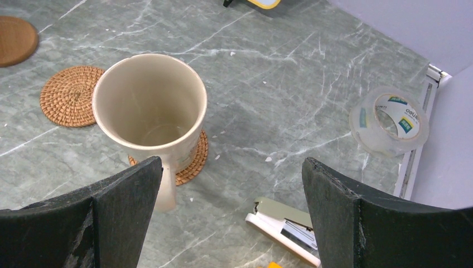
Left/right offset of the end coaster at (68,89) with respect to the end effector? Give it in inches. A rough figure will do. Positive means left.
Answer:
9
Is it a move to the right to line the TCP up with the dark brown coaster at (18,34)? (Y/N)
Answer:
N
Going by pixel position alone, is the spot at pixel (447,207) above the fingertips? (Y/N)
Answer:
N
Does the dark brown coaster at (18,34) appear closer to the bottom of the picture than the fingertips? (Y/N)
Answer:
N
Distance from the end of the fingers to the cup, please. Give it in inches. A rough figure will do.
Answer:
6
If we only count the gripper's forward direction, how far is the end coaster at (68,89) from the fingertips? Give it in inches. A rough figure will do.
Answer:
7
